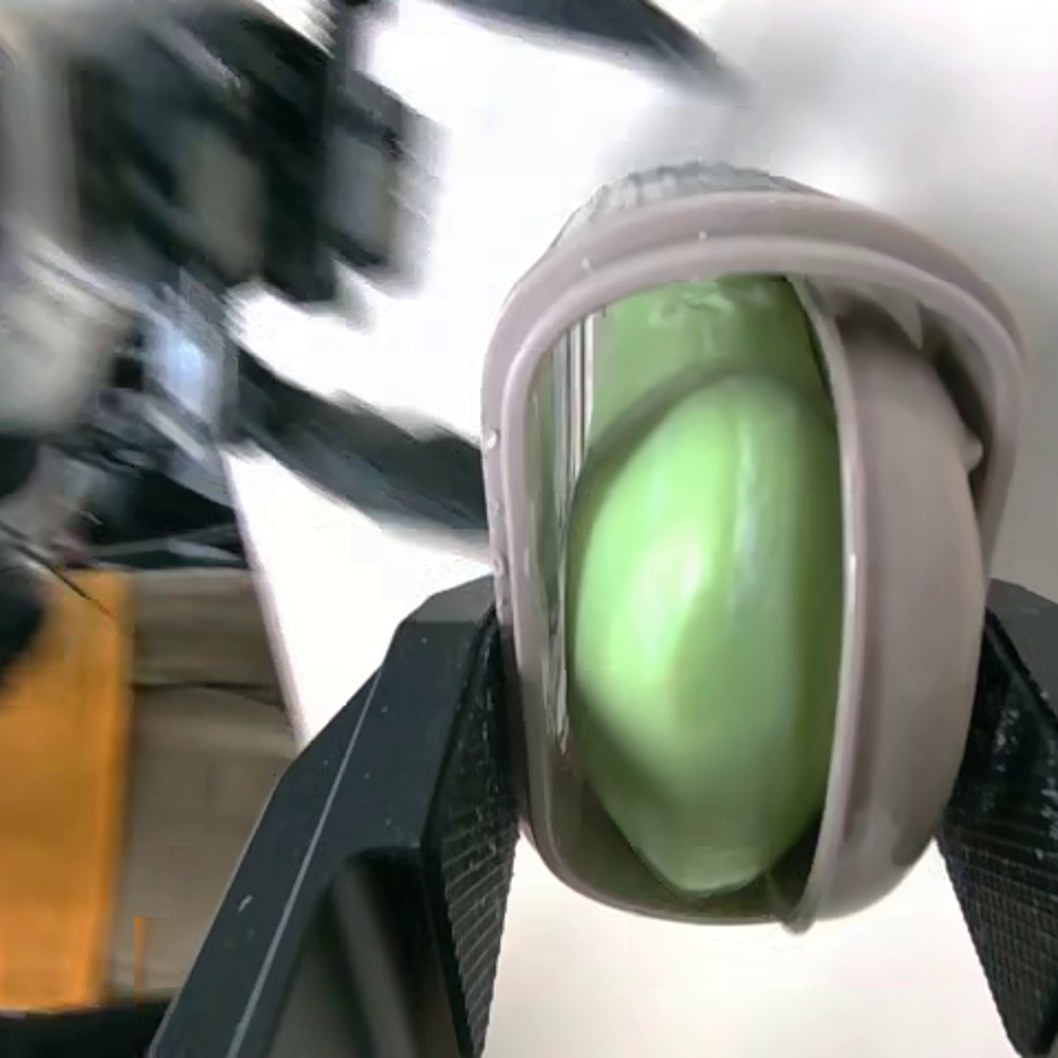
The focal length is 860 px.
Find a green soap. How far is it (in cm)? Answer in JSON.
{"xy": [704, 600], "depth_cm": 6.0}
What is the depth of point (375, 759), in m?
0.06
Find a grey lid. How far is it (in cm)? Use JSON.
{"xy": [915, 336], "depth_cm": 6.9}
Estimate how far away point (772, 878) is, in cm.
7.4
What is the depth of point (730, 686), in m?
0.06
